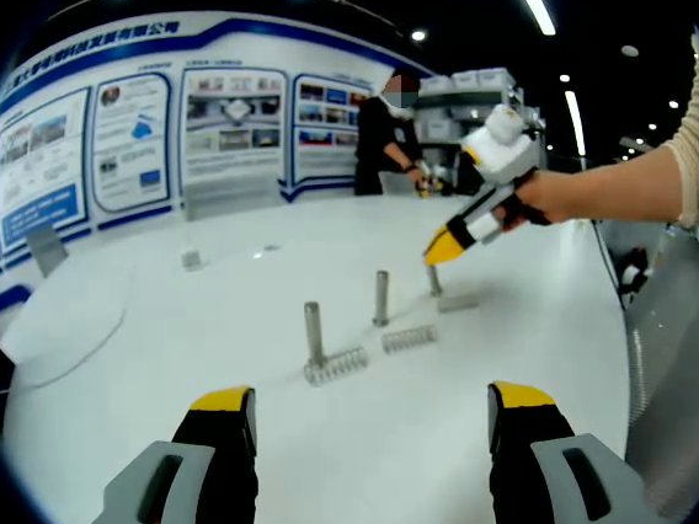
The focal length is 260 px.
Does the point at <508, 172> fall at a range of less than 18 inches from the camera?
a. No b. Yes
b.
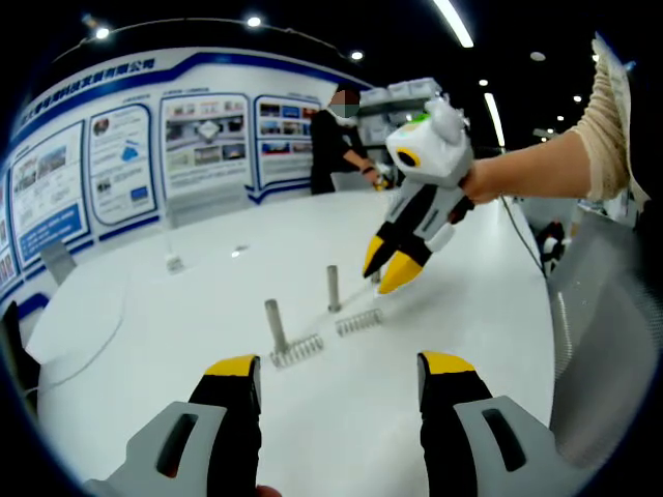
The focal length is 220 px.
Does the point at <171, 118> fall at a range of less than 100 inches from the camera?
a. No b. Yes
b.
